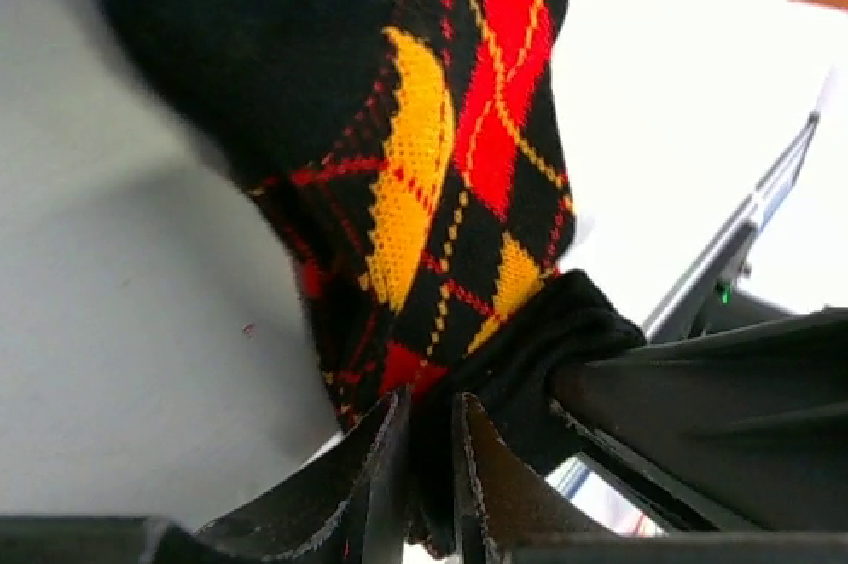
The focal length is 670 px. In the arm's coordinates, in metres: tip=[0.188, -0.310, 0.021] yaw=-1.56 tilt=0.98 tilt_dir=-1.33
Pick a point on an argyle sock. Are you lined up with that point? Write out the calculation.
Argyle sock: at (359, 55)
Going straight down, the gripper lands at: (427, 402)
Offset right in the picture: about -0.012 m
Offset up in the picture: about 0.079 m
Picture right, in the arm's axes = (cos(yaw), sin(yaw)) = (cos(-1.56), sin(-1.56)) = (0.011, -1.000)
Picture up, in the arm's axes = (-sin(yaw), cos(yaw)) = (1.000, 0.011)
Move = offset right * picture right + offset up * picture up = -0.012 * (0.011, -1.000) + 0.079 * (1.000, 0.011) = (0.079, 0.013) m
Goal = tip + move = (0.188, -0.310) + (0.079, 0.013) = (0.267, -0.297) m
Distance to move = sqrt(0.079^2 + 0.013^2) = 0.080 m
Lined up (within 0.02 m)? 0.080 >= 0.02, so no
